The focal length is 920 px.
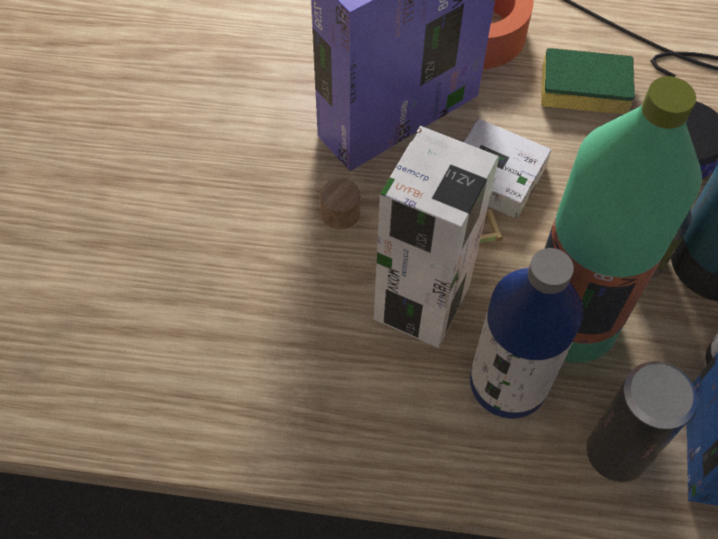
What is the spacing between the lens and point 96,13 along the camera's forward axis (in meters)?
1.044

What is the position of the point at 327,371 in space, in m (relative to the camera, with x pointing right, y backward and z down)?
(-0.028, -0.825, 0.091)

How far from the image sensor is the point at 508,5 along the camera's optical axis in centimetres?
102.2

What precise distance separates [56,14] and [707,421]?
0.803m

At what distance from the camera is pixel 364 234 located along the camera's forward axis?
0.899m

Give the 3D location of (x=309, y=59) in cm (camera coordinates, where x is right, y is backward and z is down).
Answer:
(-5.5, -101.2, -23.0)

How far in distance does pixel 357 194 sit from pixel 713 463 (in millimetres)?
391

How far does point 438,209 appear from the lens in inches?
26.39

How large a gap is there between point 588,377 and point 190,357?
357mm

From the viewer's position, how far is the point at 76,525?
1.552 metres

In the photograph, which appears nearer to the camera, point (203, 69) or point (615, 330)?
point (615, 330)

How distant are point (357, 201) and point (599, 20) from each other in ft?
1.271

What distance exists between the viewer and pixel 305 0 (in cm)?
105.8

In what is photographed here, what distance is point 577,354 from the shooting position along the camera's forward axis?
0.816 metres

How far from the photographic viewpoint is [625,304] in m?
0.743

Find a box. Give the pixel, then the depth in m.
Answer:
(512, 165), 0.907 m

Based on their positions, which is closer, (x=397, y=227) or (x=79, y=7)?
(x=397, y=227)

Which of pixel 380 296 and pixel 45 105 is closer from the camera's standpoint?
pixel 380 296

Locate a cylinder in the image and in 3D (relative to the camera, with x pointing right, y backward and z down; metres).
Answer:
(339, 203), at (-0.018, -0.876, -0.063)
